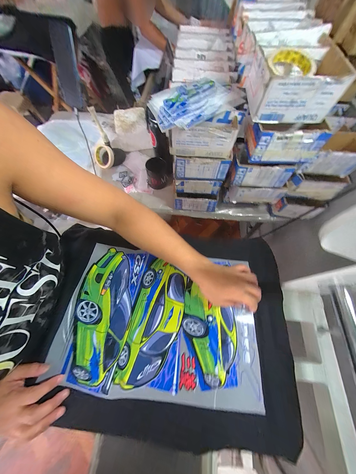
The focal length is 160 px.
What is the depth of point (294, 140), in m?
0.341
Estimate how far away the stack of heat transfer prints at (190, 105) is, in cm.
36.8
